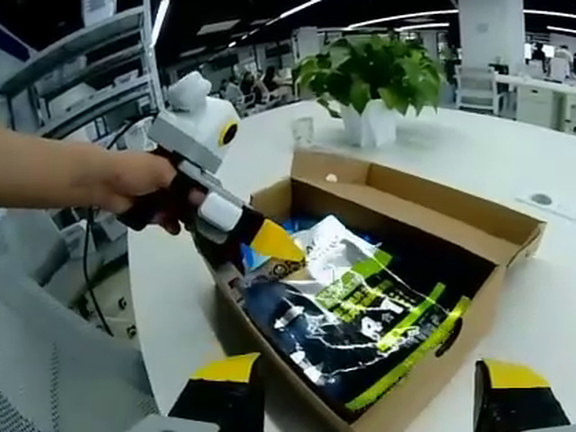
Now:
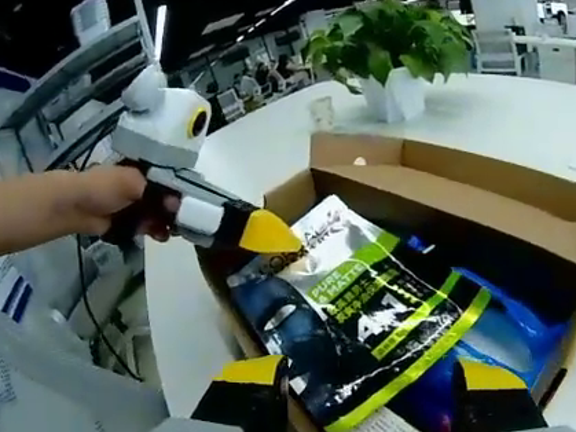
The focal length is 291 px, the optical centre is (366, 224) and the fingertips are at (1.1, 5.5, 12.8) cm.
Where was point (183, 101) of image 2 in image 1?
[221, 110]
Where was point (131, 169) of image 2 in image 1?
[162, 159]
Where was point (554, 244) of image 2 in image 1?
[477, 248]
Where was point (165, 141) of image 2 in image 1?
[202, 141]
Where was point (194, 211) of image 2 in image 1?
[216, 207]
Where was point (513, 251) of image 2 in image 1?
[447, 251]
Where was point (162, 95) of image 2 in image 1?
[204, 101]
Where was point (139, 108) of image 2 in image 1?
[183, 107]
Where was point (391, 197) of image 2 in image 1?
[353, 206]
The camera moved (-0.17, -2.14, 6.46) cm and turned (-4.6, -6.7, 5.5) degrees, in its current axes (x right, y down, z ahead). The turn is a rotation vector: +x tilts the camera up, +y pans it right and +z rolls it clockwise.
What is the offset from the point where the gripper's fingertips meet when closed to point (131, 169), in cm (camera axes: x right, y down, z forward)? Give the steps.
Match in image 1: (162, 159)
Lens distortion: too large to triangulate
Estimated depth ≈ 16.1 cm
Right of the camera ≈ -17.5 cm
Down from the camera ≈ -4.1 cm
Offset = (right, down, depth) - fingertips = (-17.5, -4.1, 16.1) - (1.1, 5.5, 12.8) = (-18.6, -9.6, 3.3) cm
Between the fingers? no
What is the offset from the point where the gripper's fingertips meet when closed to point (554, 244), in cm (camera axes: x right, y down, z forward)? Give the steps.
Match in image 1: (477, 248)
Lens distortion: too large to triangulate
Estimated depth ≈ 15.9 cm
Right of the camera ≈ 12.1 cm
Down from the camera ≈ 1.3 cm
Offset = (right, down, depth) - fingertips = (12.1, 1.3, 15.9) - (1.1, 5.5, 12.8) = (11.0, -4.2, 3.1) cm
Between the fingers? no
